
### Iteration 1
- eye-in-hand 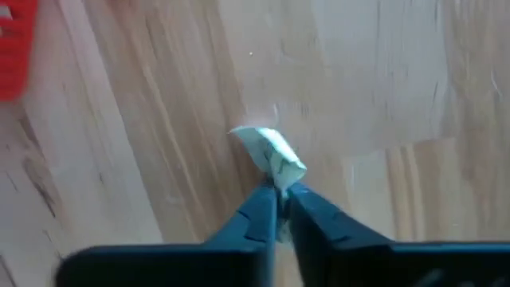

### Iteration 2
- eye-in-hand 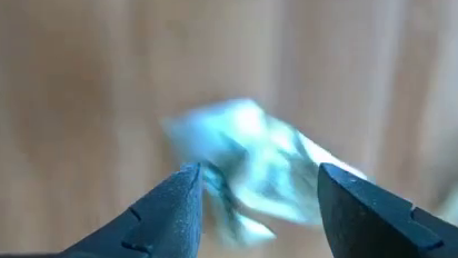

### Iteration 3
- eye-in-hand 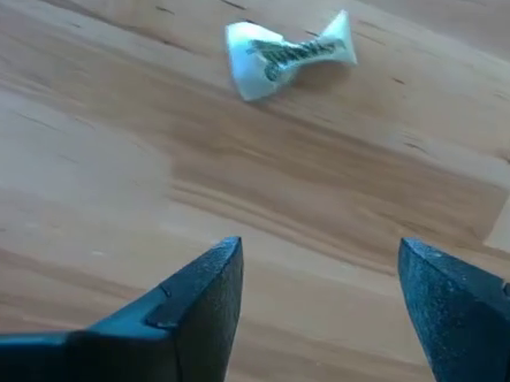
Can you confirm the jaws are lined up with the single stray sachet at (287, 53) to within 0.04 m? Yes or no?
No.

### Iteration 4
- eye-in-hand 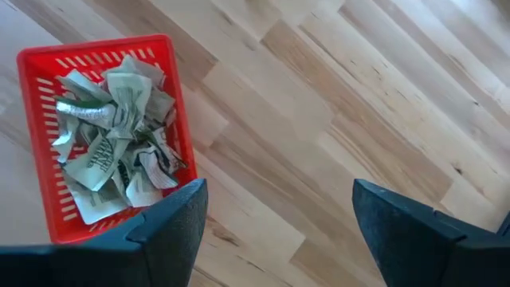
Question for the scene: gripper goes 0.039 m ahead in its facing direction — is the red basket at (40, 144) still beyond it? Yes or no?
Yes.

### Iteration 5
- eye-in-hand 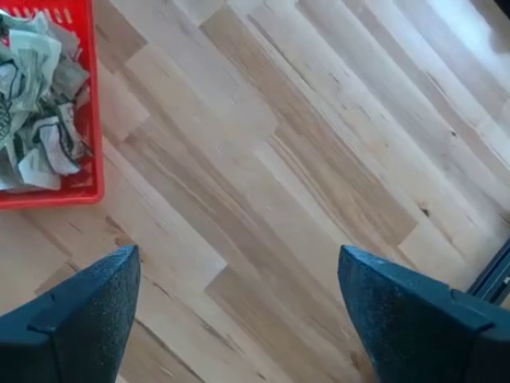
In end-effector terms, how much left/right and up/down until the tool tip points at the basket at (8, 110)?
0.161 m left and 0.025 m up.

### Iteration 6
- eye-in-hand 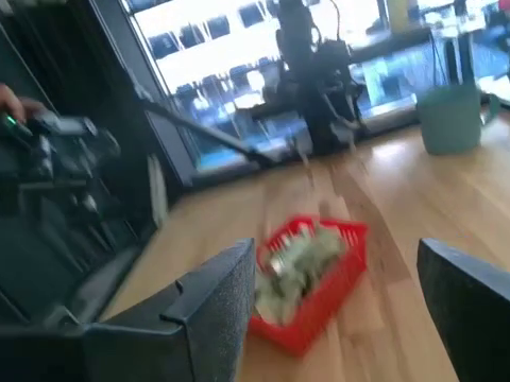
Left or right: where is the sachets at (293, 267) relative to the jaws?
Left.
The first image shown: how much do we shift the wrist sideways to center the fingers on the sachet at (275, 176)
0.003 m left.
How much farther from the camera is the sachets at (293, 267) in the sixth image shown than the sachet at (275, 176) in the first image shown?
0.247 m.
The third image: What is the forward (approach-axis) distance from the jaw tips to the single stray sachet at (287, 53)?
0.079 m.
